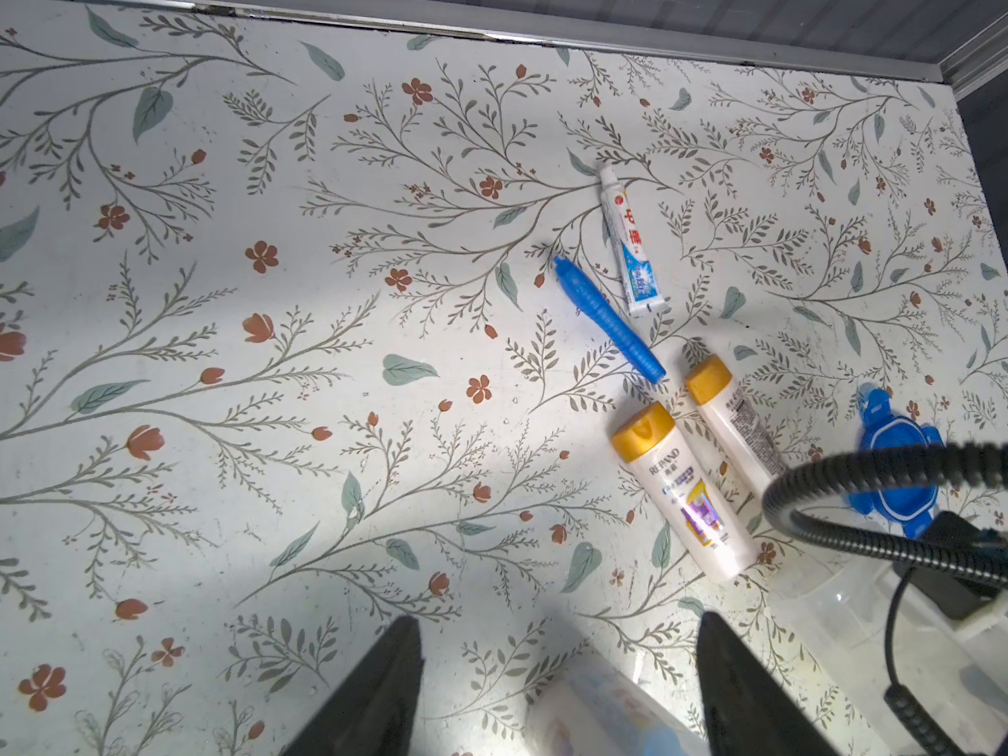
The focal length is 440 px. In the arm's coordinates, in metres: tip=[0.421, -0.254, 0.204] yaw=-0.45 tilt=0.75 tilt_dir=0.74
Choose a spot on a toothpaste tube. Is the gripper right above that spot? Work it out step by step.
Toothpaste tube: pixel (631, 252)
Where the gripper would land: (449, 542)
Error right in the image ~ 0.117 m
Error up in the image ~ 0.183 m
Image right, in the arm's axes = (cos(yaw), sin(yaw)) = (cos(-0.45), sin(-0.45)) = (0.900, -0.435)
Image up, in the arm's axes = (-sin(yaw), cos(yaw)) = (0.435, 0.900)
Move = error right * image right + error up * image up = 0.117 * (0.900, -0.435) + 0.183 * (0.435, 0.900) = (0.185, 0.114) m
New position = tip + move = (0.421, -0.254) + (0.185, 0.114) = (0.606, -0.140) m
Length of the move = sqrt(0.185**2 + 0.114**2) = 0.217 m
Lined up (within 0.02 m)? 0.217 >= 0.02, so no
